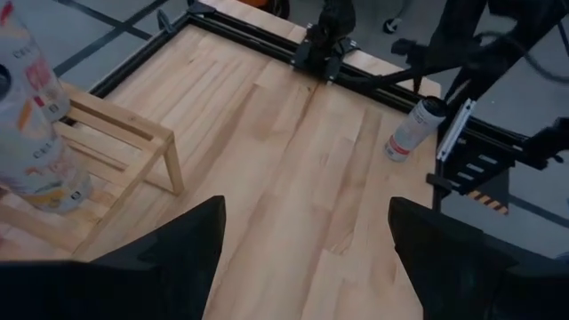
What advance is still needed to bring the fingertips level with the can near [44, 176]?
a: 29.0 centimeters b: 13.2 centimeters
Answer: b: 13.2 centimeters
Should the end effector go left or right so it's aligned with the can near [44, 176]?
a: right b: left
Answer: b: left
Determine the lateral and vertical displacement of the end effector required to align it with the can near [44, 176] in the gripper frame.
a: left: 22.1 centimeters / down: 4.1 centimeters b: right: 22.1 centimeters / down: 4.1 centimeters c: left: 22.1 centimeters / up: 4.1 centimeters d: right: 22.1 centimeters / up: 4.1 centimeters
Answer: a: left: 22.1 centimeters / down: 4.1 centimeters
